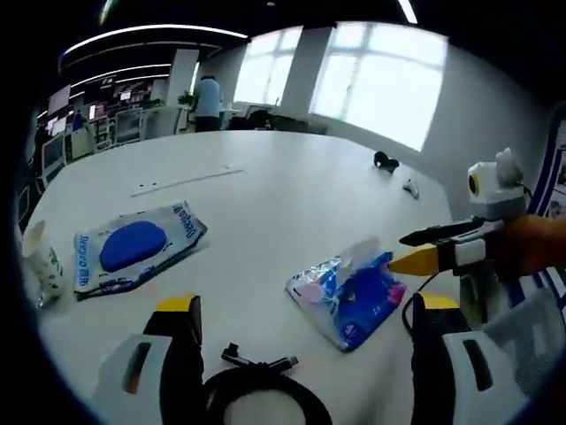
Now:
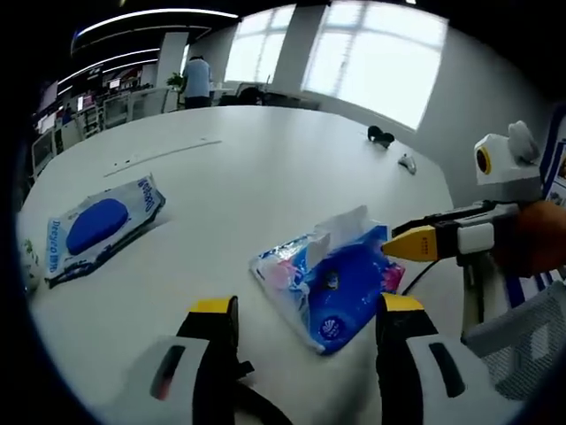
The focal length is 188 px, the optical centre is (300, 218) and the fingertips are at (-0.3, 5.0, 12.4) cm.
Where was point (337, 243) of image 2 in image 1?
[356, 267]
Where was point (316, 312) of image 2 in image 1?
[341, 319]
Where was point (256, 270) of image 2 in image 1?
[293, 289]
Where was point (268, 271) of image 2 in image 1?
[303, 289]
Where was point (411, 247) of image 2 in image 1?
[418, 263]
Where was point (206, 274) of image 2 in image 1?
[249, 293]
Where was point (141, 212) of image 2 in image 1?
[181, 238]
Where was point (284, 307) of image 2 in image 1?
[316, 316]
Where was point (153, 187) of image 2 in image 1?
[191, 215]
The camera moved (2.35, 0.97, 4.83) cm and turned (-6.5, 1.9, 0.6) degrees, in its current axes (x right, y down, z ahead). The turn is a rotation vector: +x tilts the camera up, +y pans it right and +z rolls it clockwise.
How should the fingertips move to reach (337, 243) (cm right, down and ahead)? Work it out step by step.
Same point in image 1: (356, 267)
Lens distortion: too large to triangulate
Depth ≈ 16.0 cm
Right of the camera = (x − centre x) × depth / focal length = (337 − 300) × 16.0 / 188 = 3.1 cm
Down from the camera = (y − centre y) × depth / focal length = (243 − 218) × 16.0 / 188 = 2.1 cm
From the fingertips = (right, down, depth) − fingertips = (3.1, 2.1, 16.0) − (-0.3, 5.0, 12.4) = (3.4, -2.9, 3.6) cm
Would the fingertips close on that exact spot? no
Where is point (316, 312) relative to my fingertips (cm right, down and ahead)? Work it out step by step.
Same point in image 1: (341, 319)
Lens distortion: too large to triangulate
Depth ≈ 13.2 cm
Right of the camera ≈ 1.2 cm
Down from the camera ≈ 7.3 cm
From the fingertips = (right, down, depth) − fingertips = (1.2, 7.3, 13.2) − (-0.3, 5.0, 12.4) = (1.5, 2.3, 0.8) cm
Would the fingertips close on that exact spot? no
